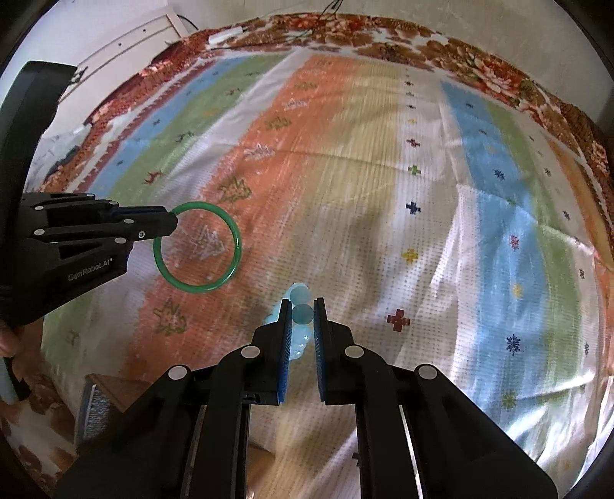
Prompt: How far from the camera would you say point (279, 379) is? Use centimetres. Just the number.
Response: 7.0

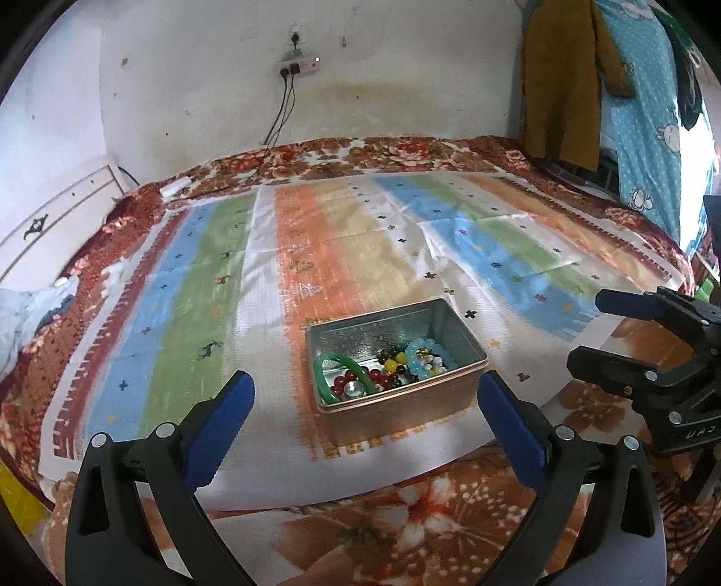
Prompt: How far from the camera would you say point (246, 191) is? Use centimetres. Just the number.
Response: 80.7

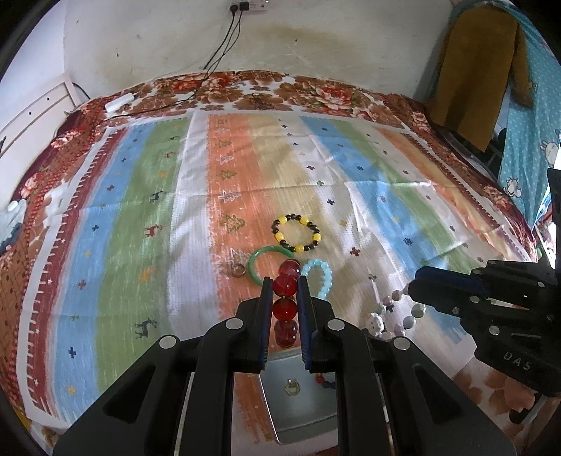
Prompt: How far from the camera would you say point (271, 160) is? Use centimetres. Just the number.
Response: 48.2

